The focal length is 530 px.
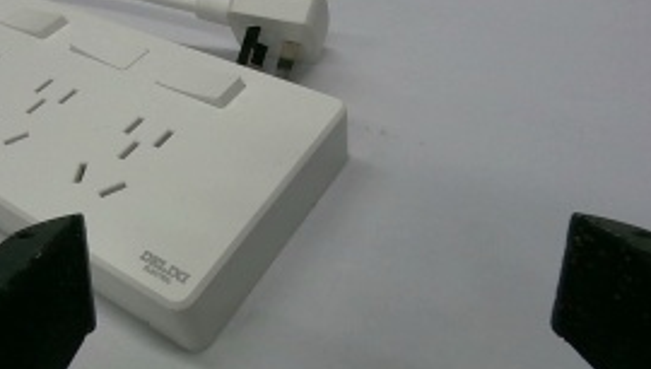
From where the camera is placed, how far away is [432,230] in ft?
0.545

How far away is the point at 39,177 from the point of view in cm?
14.9

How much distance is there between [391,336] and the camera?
14.3cm

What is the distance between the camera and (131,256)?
131mm

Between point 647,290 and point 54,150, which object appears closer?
point 647,290

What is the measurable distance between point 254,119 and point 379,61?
0.263 feet

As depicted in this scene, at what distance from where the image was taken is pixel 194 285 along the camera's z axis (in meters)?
0.126

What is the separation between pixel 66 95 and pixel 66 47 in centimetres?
3.0

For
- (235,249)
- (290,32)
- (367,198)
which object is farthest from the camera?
(290,32)

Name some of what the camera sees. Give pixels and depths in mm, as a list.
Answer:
- plug (280, 20): 192 mm
- strip (78, 138): 159 mm

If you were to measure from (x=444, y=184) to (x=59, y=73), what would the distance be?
140mm

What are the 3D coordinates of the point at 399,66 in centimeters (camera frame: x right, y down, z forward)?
(2.9, -4.8, 21.9)

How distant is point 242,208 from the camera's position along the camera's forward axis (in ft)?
0.462

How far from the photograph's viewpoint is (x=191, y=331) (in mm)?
131

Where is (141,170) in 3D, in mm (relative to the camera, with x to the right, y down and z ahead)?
(-54, -4, 150)

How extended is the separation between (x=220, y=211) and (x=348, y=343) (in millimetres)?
50

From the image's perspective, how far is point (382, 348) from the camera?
0.461ft

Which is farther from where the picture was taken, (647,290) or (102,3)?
(102,3)
